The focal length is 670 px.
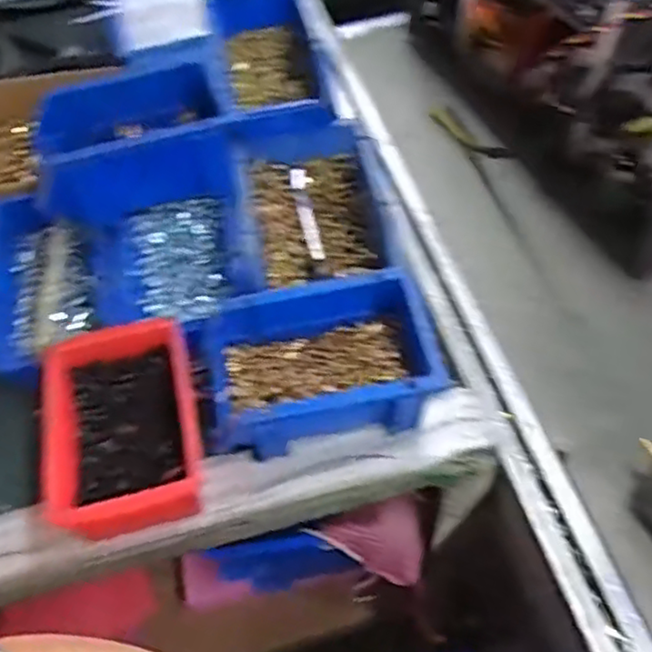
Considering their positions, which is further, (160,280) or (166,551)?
(160,280)

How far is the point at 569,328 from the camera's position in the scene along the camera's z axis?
580 millimetres

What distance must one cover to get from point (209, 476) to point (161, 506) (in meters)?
0.044

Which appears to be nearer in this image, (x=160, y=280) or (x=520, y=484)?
(x=520, y=484)

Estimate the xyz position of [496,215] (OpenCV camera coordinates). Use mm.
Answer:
(172, -112, 677)

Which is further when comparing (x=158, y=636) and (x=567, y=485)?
(x=158, y=636)

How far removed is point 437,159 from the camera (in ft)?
2.385

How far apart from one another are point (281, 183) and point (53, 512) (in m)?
0.335

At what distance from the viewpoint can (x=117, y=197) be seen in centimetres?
52.8

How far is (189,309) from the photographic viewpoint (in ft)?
1.775

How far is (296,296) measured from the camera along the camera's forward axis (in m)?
0.487

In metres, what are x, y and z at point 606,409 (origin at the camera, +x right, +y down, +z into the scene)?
(0.230, 0.069, 0.551)

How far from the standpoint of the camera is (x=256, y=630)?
79.5cm

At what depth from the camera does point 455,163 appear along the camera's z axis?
720mm

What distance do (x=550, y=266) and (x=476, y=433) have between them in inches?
8.64

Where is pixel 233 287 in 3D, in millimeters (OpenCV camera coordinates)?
(-73, -30, 525)

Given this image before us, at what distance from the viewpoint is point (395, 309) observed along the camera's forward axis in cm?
49.9

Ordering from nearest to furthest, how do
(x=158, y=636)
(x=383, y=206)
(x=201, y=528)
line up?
(x=201, y=528)
(x=383, y=206)
(x=158, y=636)

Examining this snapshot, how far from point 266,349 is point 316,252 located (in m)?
0.099

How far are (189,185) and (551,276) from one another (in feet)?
1.107

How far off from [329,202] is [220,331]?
17.7cm

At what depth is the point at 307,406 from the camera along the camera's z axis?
44.5cm

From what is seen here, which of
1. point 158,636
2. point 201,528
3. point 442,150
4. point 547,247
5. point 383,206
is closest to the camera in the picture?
point 201,528
